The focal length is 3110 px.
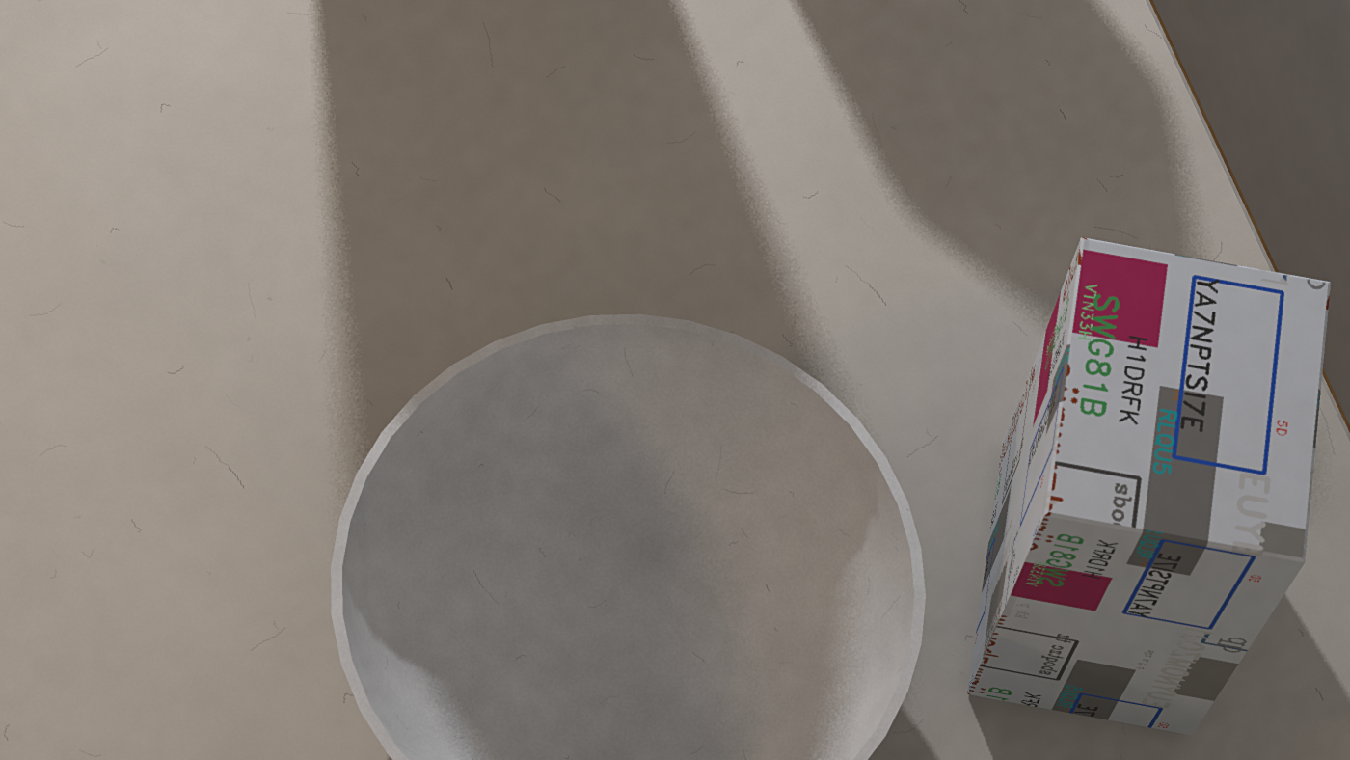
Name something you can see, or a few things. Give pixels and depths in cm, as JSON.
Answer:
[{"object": "bowl", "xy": [627, 557], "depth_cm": 89.0}]

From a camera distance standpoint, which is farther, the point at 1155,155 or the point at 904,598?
the point at 1155,155

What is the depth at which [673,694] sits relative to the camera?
0.873m

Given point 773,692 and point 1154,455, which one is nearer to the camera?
point 1154,455

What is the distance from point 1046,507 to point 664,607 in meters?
0.158

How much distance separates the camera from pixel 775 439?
34.43 inches

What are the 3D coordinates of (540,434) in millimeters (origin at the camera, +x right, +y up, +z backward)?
(-38, -15, -881)

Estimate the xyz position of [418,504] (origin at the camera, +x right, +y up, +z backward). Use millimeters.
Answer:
(-71, -35, -864)

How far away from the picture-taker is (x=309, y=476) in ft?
2.949

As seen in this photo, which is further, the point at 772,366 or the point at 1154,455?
the point at 772,366

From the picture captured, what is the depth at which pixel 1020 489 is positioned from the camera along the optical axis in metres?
0.833

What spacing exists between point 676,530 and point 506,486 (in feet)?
0.167

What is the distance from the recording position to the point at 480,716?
864 mm

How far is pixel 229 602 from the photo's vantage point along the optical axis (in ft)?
2.892

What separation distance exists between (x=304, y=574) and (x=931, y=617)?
180 millimetres

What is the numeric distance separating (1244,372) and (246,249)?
1.023 feet

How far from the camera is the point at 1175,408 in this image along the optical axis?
0.774 meters

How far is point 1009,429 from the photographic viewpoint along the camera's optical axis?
2.956 ft
